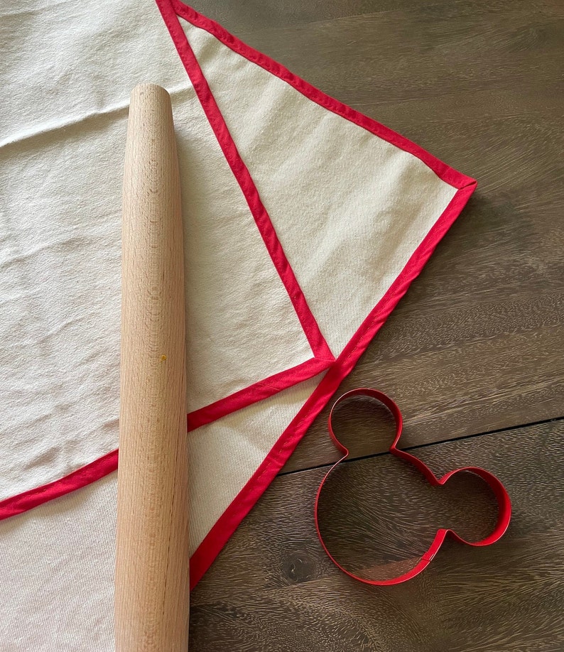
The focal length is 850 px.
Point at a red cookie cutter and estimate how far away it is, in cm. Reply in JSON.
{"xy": [431, 480], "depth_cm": 41.4}
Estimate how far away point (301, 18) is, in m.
0.50
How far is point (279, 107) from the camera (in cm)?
47.5
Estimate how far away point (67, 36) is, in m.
0.48
